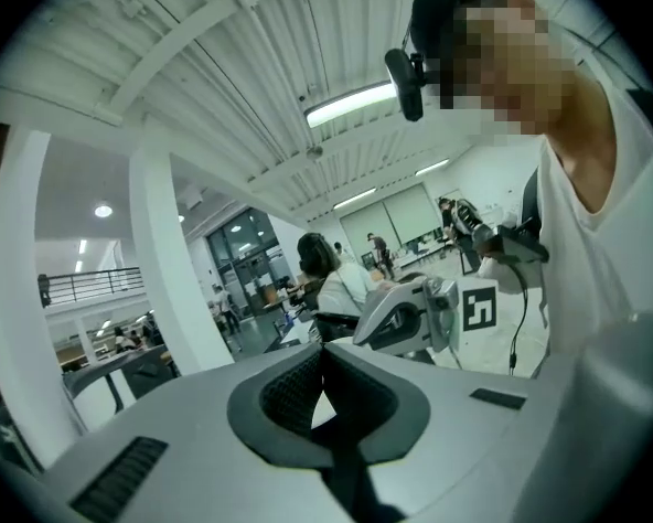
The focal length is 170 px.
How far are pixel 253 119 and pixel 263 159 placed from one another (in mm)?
672

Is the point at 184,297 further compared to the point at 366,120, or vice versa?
the point at 366,120

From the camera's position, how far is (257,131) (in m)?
1.48

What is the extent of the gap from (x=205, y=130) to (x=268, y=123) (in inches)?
25.92

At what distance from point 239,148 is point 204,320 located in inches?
73.58

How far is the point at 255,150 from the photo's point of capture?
5.731 ft

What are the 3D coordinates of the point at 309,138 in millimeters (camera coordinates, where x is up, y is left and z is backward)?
(1648, 218, -1925)

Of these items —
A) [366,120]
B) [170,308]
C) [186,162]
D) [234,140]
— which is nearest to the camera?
[170,308]

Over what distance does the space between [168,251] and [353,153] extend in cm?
304.7

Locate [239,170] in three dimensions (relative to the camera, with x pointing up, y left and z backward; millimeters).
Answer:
(1253, 1176, -1952)

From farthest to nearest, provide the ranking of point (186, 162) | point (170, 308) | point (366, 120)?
point (366, 120)
point (186, 162)
point (170, 308)

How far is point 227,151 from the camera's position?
1.54 meters

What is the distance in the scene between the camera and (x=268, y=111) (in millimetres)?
1296

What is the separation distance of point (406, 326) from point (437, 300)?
5.3 cm

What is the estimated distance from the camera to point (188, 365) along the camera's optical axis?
2.242ft

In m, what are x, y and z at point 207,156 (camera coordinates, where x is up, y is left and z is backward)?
(1.128, 1.249, -1.360)

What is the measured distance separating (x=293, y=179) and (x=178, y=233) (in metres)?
2.40

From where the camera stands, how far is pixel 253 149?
170.8 cm

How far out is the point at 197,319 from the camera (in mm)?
771

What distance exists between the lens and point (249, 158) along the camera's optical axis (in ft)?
5.99

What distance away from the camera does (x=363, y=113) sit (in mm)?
1756

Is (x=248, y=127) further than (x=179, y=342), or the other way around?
(x=248, y=127)

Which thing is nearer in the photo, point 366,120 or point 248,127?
point 248,127
